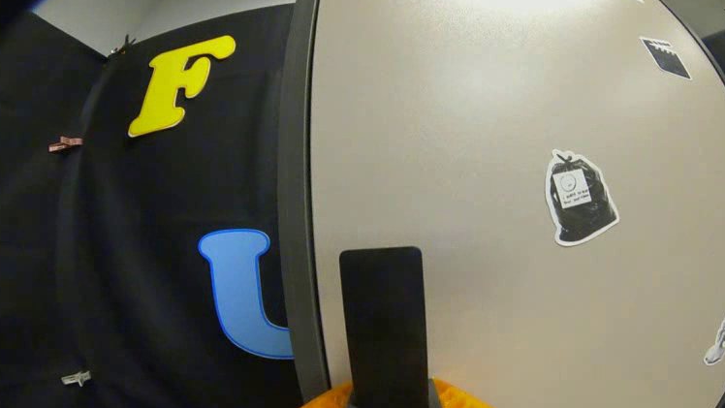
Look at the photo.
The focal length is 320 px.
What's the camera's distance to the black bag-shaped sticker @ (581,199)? ~125 mm.
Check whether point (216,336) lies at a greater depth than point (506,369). Yes.
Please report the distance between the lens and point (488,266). ~127 mm.
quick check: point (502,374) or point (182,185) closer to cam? Point (502,374).
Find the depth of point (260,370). ~520 mm.
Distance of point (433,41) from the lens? ~143 mm.
